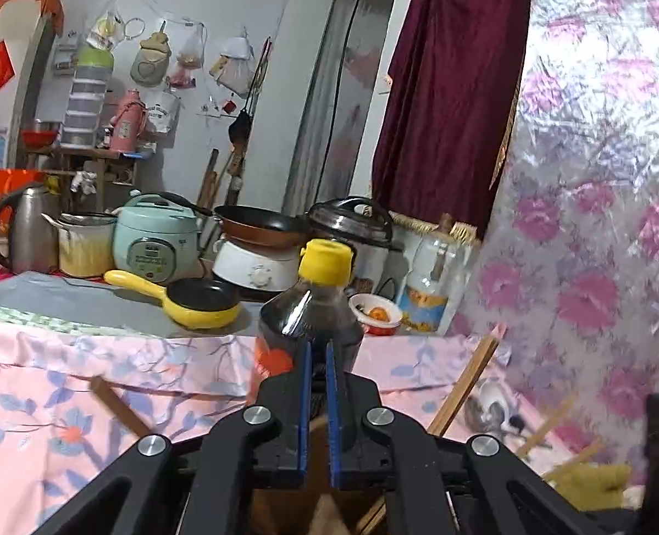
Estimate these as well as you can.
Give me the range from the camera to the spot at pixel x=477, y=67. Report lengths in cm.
68.7 centimeters

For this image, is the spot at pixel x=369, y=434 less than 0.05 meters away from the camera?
No

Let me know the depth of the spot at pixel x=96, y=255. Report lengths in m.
0.647 meters

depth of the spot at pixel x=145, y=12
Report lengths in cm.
154.9 centimeters

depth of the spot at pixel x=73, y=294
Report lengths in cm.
53.2 centimeters

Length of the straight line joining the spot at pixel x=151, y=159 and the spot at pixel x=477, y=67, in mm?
2025 millimeters

